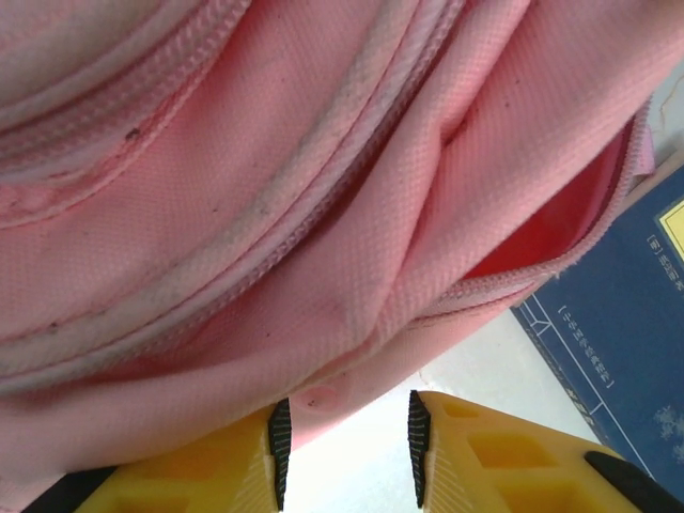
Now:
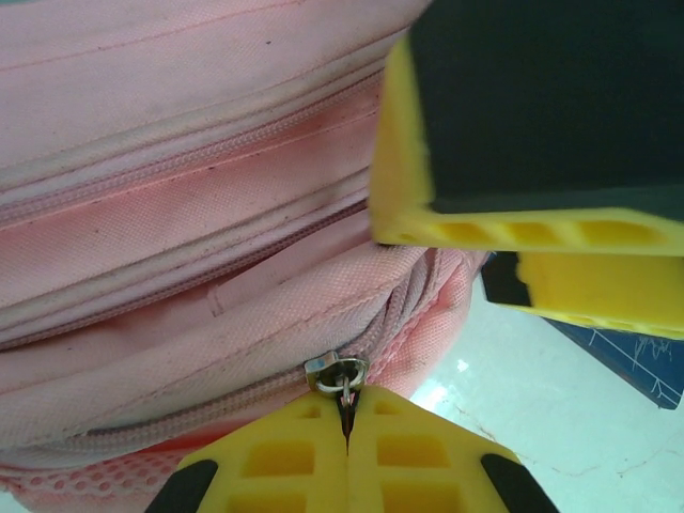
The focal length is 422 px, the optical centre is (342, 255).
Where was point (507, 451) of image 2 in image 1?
on the gripper
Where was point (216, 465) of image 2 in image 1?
on the gripper
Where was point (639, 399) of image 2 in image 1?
out of view
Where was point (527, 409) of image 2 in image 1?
out of view
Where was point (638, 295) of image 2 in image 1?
out of view
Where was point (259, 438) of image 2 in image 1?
on the gripper
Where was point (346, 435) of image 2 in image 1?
on the gripper
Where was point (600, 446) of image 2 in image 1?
out of view
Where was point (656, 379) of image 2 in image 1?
out of view
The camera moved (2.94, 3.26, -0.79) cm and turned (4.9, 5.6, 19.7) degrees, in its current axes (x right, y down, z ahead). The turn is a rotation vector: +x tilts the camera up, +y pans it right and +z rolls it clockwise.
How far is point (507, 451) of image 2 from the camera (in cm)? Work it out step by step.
Match in image 1: it moves with the camera, so can't triangulate
Depth ≈ 6.5 cm
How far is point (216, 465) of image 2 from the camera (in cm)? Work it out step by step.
Match in image 1: it moves with the camera, so can't triangulate
Depth ≈ 6.2 cm
